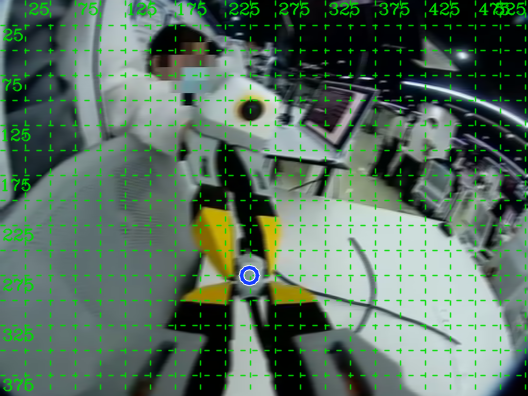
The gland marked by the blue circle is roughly 0.019 m across.
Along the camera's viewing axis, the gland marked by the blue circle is 0.117 m out.
